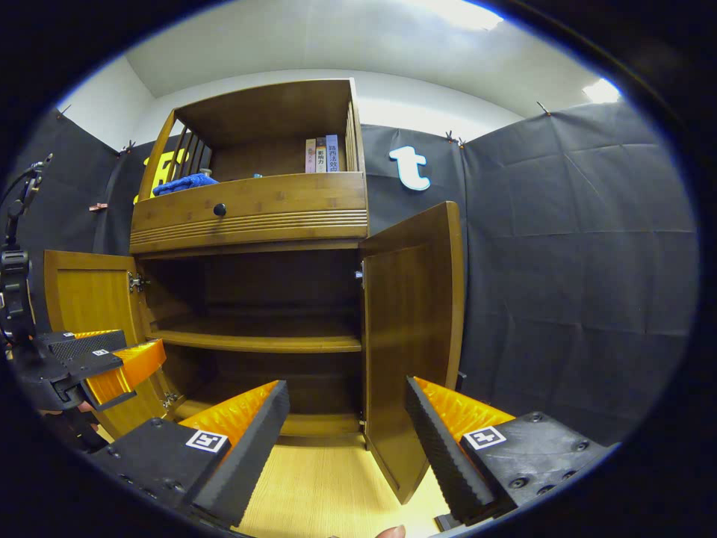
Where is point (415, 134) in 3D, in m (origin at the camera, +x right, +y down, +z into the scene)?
(0.340, -0.877, 1.148)

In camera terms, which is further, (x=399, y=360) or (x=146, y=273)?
(x=146, y=273)

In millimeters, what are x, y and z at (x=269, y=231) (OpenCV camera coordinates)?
(-166, -81, 420)

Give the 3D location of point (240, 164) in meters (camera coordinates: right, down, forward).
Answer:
(-0.465, -0.482, 0.796)

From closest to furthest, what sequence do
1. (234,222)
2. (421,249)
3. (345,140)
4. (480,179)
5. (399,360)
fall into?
(421,249) < (399,360) < (234,222) < (345,140) < (480,179)

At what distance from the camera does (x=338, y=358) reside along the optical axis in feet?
2.789

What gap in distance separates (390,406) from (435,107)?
1.802 metres

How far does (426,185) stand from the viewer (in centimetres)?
110.6

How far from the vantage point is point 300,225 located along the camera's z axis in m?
0.428

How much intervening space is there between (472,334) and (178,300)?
1.296 meters

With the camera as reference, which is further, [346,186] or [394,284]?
[346,186]

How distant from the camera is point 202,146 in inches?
26.92

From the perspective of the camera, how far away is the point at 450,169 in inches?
46.11

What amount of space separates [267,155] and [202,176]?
44.6 cm

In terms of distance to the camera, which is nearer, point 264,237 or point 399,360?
point 399,360

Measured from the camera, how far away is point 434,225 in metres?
0.189

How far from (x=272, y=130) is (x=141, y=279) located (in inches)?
29.31

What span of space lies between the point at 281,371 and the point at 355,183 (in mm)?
793

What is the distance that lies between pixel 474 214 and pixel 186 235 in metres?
1.239

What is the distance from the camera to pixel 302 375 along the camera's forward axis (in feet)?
2.662

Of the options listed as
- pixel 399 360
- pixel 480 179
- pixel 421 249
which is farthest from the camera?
pixel 480 179

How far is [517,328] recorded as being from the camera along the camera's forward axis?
85.3 centimetres

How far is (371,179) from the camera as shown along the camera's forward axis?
105.4 centimetres
